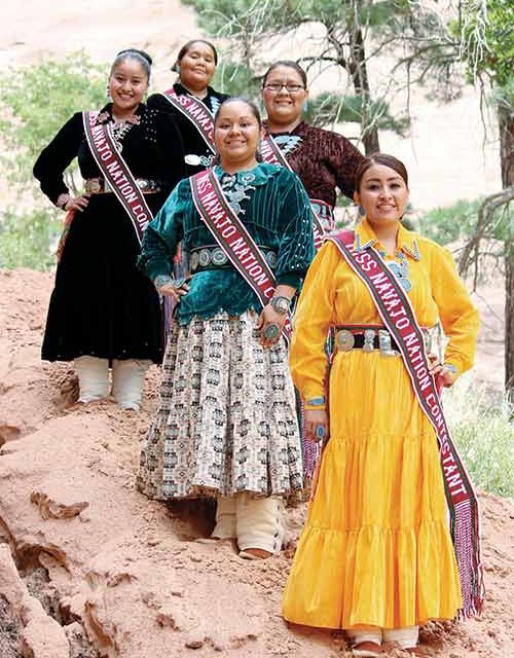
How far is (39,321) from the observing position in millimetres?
7539

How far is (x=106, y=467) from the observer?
5.20m

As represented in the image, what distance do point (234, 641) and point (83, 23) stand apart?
32.8m

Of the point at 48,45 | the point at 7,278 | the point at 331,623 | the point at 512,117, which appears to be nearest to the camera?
the point at 331,623

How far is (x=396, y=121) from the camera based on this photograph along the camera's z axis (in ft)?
37.1

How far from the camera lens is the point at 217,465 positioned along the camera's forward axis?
14.6 ft

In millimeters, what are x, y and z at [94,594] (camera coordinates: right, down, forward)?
(-602, 982, 4449)

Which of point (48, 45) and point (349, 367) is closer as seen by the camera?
point (349, 367)

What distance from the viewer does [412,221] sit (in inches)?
502

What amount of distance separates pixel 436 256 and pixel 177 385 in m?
1.14

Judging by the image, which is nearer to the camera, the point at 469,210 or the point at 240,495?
the point at 240,495

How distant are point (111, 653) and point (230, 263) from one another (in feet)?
4.92

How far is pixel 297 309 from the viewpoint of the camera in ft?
13.9

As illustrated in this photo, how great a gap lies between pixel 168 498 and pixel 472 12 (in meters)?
5.18

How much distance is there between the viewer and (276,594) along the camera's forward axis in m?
4.35

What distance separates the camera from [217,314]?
4594 millimetres

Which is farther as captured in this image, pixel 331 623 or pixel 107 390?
pixel 107 390

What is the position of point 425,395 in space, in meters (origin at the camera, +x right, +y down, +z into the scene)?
(0.57, 0.23, 4.09)

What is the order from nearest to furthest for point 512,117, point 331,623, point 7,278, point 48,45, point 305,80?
point 331,623 < point 305,80 < point 7,278 < point 512,117 < point 48,45

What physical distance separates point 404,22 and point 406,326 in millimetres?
7107

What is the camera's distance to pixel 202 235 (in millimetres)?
4664

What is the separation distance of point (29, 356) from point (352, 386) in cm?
316

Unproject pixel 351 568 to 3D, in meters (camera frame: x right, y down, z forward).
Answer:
(0.31, 0.79, 3.97)
